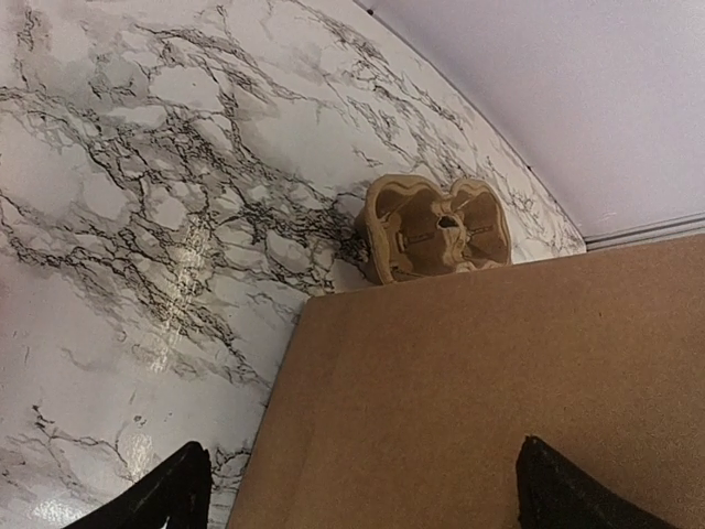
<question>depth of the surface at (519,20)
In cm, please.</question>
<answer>I'd say 37.5 cm.</answer>
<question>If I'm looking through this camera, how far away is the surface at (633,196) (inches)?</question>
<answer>It's 24.7 in away.</answer>
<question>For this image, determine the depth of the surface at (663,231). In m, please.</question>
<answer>Depth: 0.673 m.</answer>
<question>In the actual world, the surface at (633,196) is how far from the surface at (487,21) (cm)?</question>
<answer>I'd say 50.5 cm.</answer>
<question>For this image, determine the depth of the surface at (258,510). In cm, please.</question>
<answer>Approximately 18.3 cm.</answer>
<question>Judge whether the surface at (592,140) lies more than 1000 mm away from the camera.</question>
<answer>no</answer>
